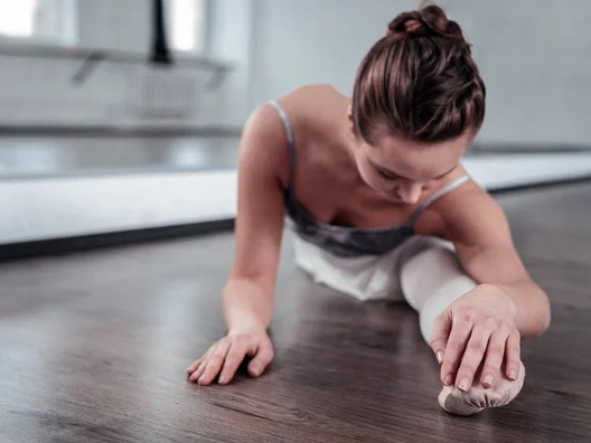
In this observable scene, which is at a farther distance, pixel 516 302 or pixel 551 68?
pixel 551 68

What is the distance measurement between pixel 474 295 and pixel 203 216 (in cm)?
149

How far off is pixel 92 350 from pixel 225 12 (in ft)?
11.1

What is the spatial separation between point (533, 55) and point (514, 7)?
271mm

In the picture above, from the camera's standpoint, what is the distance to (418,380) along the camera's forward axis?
0.94 metres

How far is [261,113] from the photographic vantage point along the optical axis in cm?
118

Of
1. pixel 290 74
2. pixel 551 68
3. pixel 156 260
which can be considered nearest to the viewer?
pixel 156 260

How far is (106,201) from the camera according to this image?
192cm

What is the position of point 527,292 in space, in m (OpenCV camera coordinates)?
(0.28, 0.09, 0.94)

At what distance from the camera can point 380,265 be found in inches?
53.4

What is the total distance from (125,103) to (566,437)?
186 inches

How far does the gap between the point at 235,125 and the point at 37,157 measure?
7.91 feet

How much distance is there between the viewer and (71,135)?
4.02m

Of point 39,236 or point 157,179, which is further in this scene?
point 157,179

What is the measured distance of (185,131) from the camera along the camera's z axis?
17.1ft

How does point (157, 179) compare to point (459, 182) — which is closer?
point (459, 182)

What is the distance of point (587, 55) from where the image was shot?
4.06 m

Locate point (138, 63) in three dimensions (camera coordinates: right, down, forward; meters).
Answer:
(-1.06, -1.07, 5.19)

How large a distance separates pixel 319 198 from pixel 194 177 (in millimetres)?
1033

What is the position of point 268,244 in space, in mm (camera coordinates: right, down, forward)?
(-41, 34, 1146)

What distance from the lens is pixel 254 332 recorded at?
101cm

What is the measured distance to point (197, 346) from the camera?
3.47 ft

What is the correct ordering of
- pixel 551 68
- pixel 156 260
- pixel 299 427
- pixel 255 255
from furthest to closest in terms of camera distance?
pixel 551 68 → pixel 156 260 → pixel 255 255 → pixel 299 427
